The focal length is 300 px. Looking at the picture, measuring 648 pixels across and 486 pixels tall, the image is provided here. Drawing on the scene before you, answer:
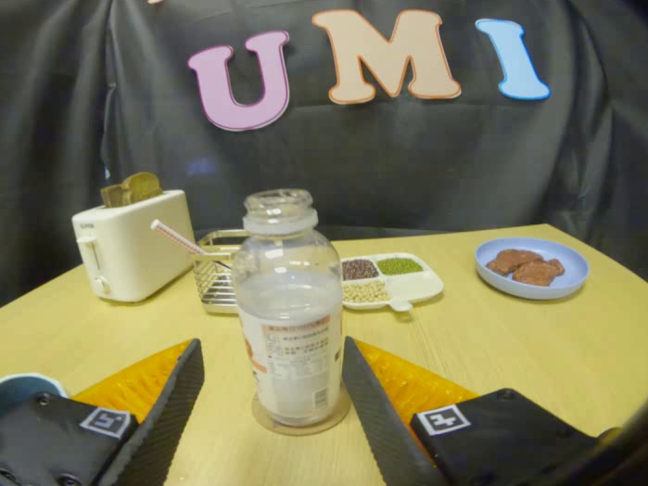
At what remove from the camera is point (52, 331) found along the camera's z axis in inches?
11.69

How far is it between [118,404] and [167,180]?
2.921 ft

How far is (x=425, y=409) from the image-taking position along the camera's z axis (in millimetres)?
84

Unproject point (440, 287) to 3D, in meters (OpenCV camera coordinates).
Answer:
(0.148, 0.064, 0.361)

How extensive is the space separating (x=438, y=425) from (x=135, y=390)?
3.96 inches

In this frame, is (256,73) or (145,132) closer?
(256,73)

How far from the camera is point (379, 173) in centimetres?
71.3

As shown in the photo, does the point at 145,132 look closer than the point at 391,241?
No

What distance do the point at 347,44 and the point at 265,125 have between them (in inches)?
12.99

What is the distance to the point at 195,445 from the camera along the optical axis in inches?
6.55

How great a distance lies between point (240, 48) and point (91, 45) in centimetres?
60.1

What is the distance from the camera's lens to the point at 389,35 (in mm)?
578

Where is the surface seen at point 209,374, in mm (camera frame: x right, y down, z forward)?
(-106, 148, 253)

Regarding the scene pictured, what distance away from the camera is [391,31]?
57.3 centimetres

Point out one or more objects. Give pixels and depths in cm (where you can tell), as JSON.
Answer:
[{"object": "table", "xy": [562, 346]}, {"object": "plate", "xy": [491, 274], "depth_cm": 35.7}, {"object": "clear round coaster", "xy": [300, 423]}, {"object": "blue cup", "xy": [17, 394]}, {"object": "bottle", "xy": [288, 309], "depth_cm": 14.3}, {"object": "wire basket", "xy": [217, 276]}]

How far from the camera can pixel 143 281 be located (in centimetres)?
38.8

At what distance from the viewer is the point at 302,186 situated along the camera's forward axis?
759mm

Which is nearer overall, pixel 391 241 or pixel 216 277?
pixel 216 277
